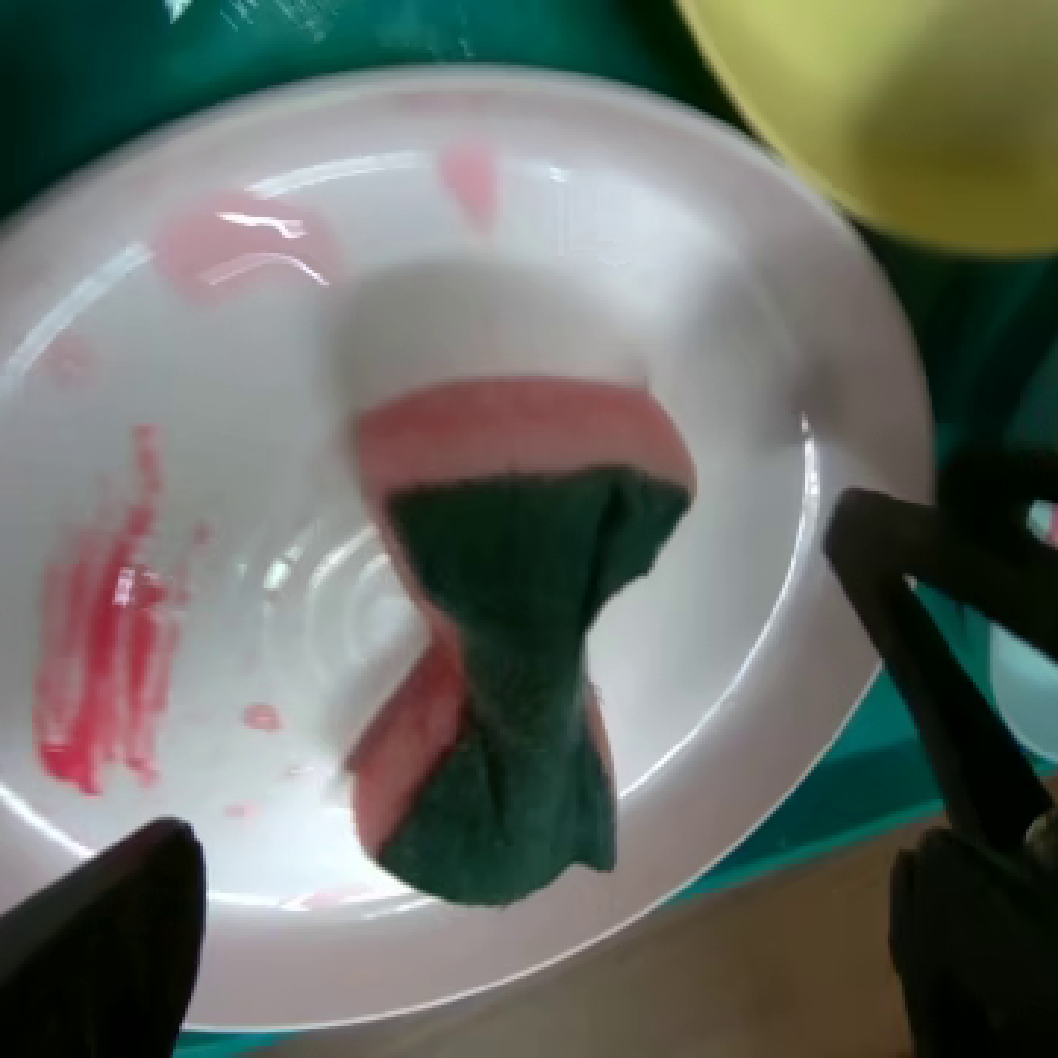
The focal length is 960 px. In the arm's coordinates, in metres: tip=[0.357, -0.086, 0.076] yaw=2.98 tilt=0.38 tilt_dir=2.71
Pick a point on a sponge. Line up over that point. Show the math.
Sponge: pixel (527, 471)
Where the gripper would land: (409, 571)
Error right in the image ≈ 0.019 m
Error up in the image ≈ 0.013 m
Image right, in the arm's axes = (cos(yaw), sin(yaw)) = (cos(2.98), sin(2.98)) = (-0.987, 0.161)
Image up, in the arm's axes = (-sin(yaw), cos(yaw)) = (-0.161, -0.987)
Move = error right · image right + error up · image up = 0.019 · (-0.987, 0.161) + 0.013 · (-0.161, -0.987) = (-0.021, -0.010) m
Target = tip + move = (0.357, -0.086) + (-0.021, -0.010) = (0.336, -0.096) m
Distance to move = √((-0.021)² + (-0.010)²) = 0.023 m
Lined up to begin with (within 0.02 m)? 0.023 ≥ 0.02, so no
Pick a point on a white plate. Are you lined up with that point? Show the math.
White plate: pixel (95, 395)
Where the gripper would land: (409, 571)
Error right in the image ≈ -0.037 m
Error up in the image ≈ 0.024 m
Image right, in the arm's axes = (cos(yaw), sin(yaw)) = (cos(2.98), sin(2.98)) = (-0.987, 0.161)
Image up, in the arm's axes = (-sin(yaw), cos(yaw)) = (-0.161, -0.987)
Move = error right · image right + error up · image up = -0.037 · (-0.987, 0.161) + 0.024 · (-0.161, -0.987) = (0.033, -0.030) m
Target = tip + move = (0.357, -0.086) + (0.033, -0.030) = (0.390, -0.116) m
Distance to move = √(0.033² + (-0.030)²) = 0.045 m
Lined up (within 0.02 m)? 0.045 ≥ 0.02, so no
